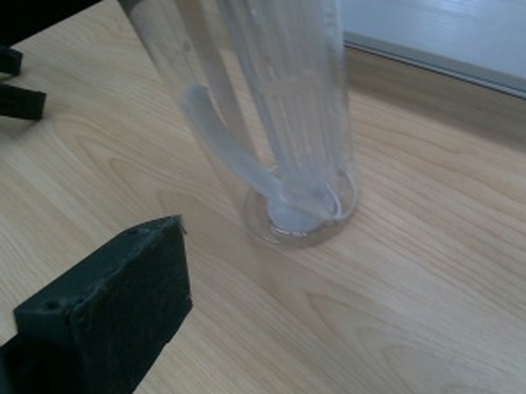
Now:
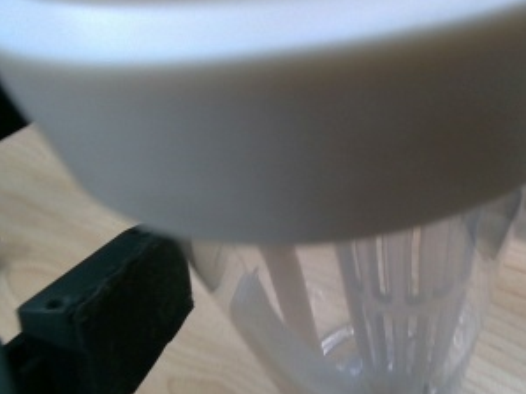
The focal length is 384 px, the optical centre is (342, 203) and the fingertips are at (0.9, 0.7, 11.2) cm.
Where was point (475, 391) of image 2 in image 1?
[367, 213]
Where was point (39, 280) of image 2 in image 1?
[76, 129]
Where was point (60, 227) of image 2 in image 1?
[92, 93]
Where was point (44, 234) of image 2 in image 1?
[80, 97]
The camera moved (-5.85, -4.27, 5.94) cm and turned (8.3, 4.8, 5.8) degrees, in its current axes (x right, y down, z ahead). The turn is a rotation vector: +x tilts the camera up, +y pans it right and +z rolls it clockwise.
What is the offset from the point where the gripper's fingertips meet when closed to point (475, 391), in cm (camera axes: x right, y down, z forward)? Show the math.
Same point in image 1: (367, 213)
Lens distortion: small
Without the rotation = (367, 213) rotated by (-8.3, -4.8, -5.8) degrees = (339, 268)
Shift in x = 339 − 475 = -136 px
Pixels from centre = 339 − 342 = -3 px
Depth = (focal length × move right − pixels from centre × move ahead) / shift = (384 × (-5.85) − (-3) × 5.94) / (-136) = (-2246.4 − (-17.82)) / (-136) = -2228.58 / (-136) = 16.4 cm
Right of the camera = (x − centre x) × depth / focal length = (475 − 342) × 16.4 / 384 = 5.7 cm
Down from the camera = (y − centre y) × depth / focal length = (391 − 203) × 16.4 / 384 = 8.0 cm
Offset = (right, down, depth) − fingertips = (5.7, 8.0, 16.4) − (0.9, 0.7, 11.2) = (4.8, 7.3, 5.2) cm
Between the fingers? no
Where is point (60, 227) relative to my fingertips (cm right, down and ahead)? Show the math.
Same point in image 1: (92, 93)
Lens distortion: small
Without the rotation = (92, 93) rotated by (-8.3, -4.8, -5.8) degrees = (43, 174)
Shift in y = 174 − 227 = -53 px
Pixels from centre = 174 − 203 = -29 px
Depth = (focal length × move down − pixels from centre × move ahead) / shift = (384 × (-4.27) − (-29) × 5.94) / (-53) = (-1639.68 − (-172.26)) / (-53) = -1467.42 / (-53) = 27.7 cm
Right of the camera ≈ -20.6 cm
Down from the camera ≈ 1.8 cm
Offset = (right, down, depth) − fingertips = (-20.6, 1.8, 27.7) − (0.9, 0.7, 11.2) = (-21.5, 1.1, 16.5) cm
Between the fingers? no
